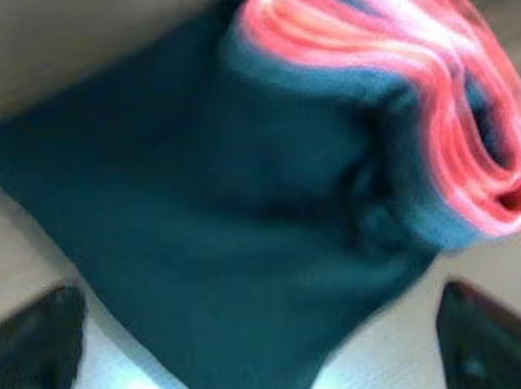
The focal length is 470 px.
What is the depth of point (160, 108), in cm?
24.8
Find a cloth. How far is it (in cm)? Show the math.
Location: (241, 173)
Endpoints: (174, 30), (384, 303)
Span in pixels = sqrt((384 - 174)^2 + (303 - 30)^2) = 344 px
True span ≈ 19.0 cm
Depth = focal length * true span / span in pixels = 470 * 19.0 / 344 = 26.0 cm
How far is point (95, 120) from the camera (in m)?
0.24
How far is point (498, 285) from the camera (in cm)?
28.5
